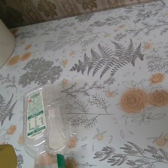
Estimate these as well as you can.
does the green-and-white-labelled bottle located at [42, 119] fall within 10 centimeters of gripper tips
No.
